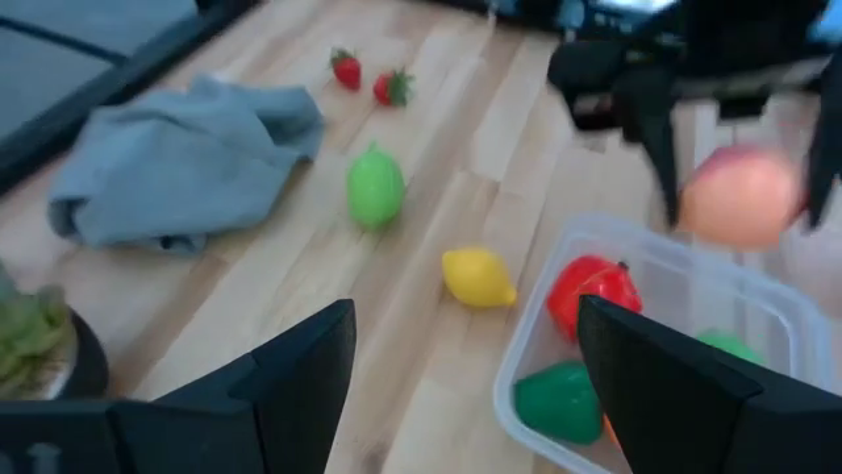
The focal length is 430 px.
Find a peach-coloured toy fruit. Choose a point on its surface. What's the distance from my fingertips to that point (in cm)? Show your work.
Where the fingertips would meet: pixel (465, 316), depth ≈ 11.0 cm
Peach-coloured toy fruit: pixel (741, 195), depth ≈ 18.2 cm
Forward = object depth − fingertip depth = 18.2 − 11.0 = 7.2 cm
Right of the fingertips ≈ 12.6 cm
Down from the fingertips ≈ -3.9 cm
Total distance = √(forward² + right² + down²) = √(7.2² + 12.6² + (-3.9)²) = 15.0 cm
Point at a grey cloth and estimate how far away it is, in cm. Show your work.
Pixel: (174, 173)
Edges: (70, 155), (288, 172)
Apparent size = √((288 − 70)² + (172 − 155)²) = 219 px
Actual size ≈ 18.6 cm
Depth = focal length × actual size ÷ apparent size = 430 × 18.6 ÷ 219 = 36.5 cm
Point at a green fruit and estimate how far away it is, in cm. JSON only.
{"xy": [557, 402], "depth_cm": 25.0}
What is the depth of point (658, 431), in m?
0.074
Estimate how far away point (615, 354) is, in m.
0.087
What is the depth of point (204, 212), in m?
0.327
